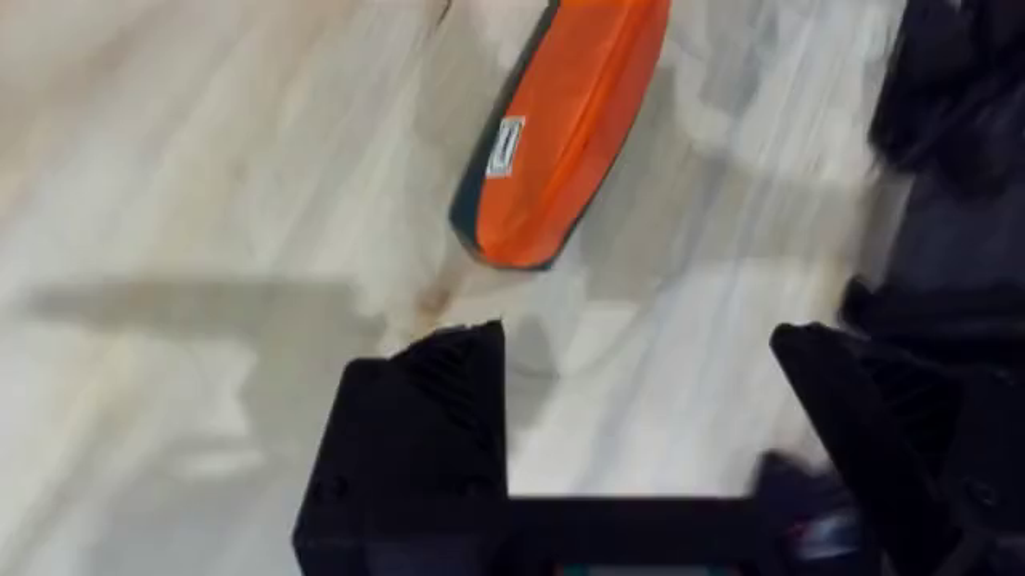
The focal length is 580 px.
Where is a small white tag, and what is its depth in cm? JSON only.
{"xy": [508, 146], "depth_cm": 34.0}
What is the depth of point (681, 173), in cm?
45.5
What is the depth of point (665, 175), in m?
0.45
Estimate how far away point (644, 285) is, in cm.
43.4
